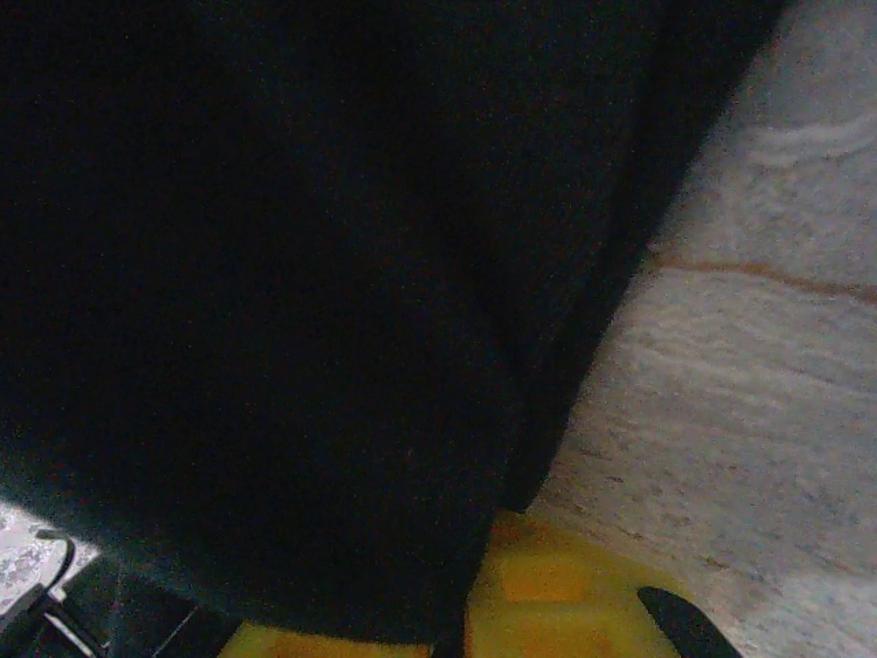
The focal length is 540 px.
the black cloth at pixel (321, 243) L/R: Left
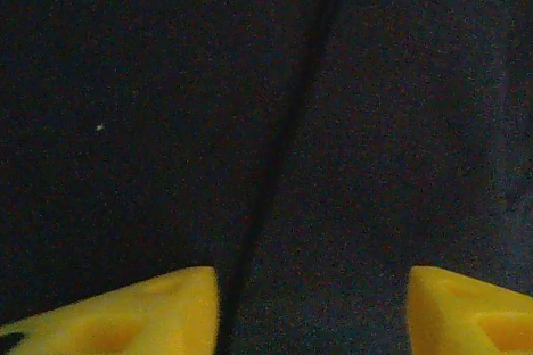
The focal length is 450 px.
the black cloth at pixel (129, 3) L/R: Left
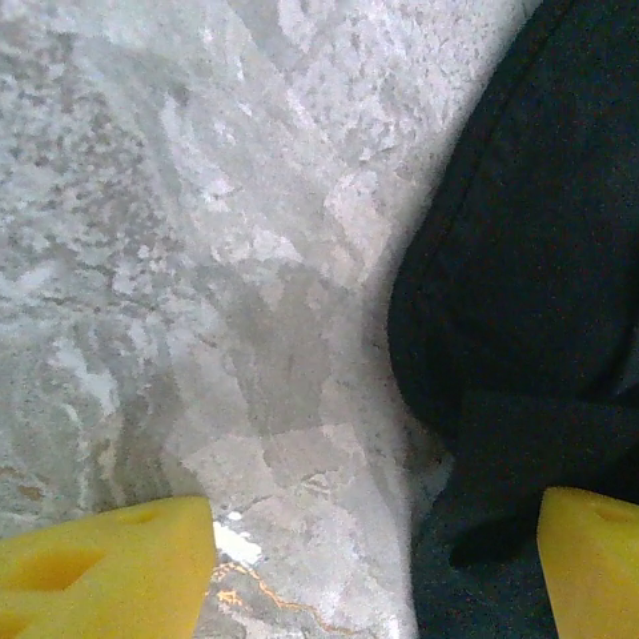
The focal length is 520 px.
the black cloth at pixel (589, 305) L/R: Right
